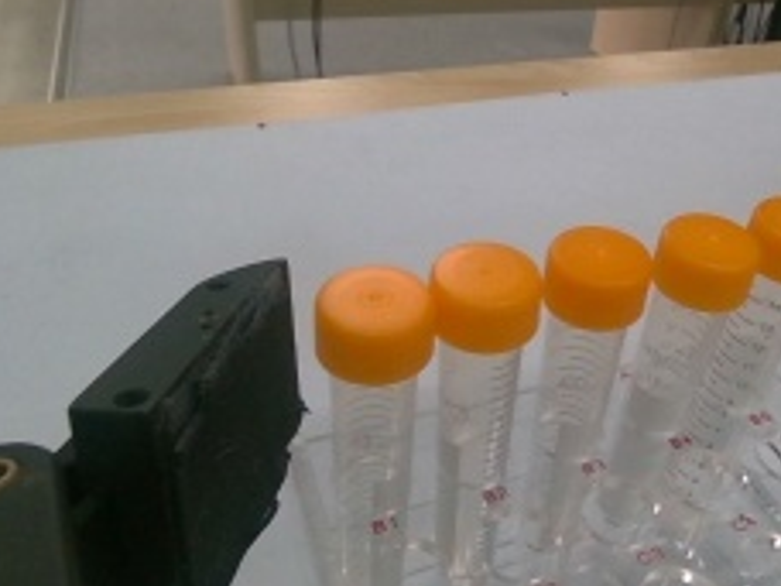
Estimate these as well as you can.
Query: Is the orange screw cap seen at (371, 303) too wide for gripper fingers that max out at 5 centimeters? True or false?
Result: false
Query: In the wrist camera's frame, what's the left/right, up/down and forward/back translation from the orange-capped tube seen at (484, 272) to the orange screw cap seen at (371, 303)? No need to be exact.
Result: left: 2 centimeters, down: 1 centimeter, back: 1 centimeter
